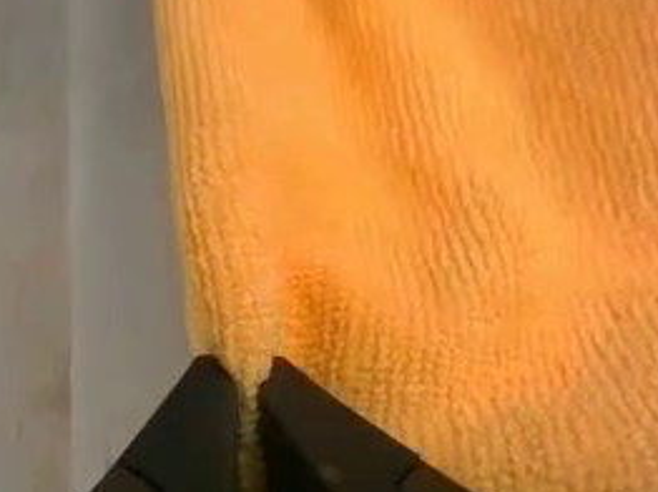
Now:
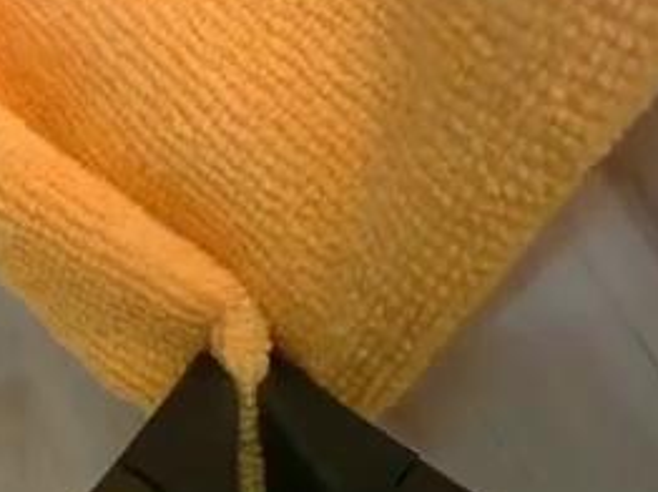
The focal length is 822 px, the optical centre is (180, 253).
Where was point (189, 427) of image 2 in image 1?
on the gripper
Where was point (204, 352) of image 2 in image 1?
on the gripper
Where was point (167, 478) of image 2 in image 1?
on the gripper
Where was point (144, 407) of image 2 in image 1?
out of view
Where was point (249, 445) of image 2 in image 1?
on the gripper
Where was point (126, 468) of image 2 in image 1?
on the gripper
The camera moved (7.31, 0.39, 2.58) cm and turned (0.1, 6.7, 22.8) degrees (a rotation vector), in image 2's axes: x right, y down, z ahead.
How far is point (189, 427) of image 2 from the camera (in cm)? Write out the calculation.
Match in image 1: it moves with the camera, so can't triangulate
Estimated depth ~ 8.2 cm
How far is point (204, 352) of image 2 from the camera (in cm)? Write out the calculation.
Match in image 1: it moves with the camera, so can't triangulate
Estimated depth ~ 10.5 cm
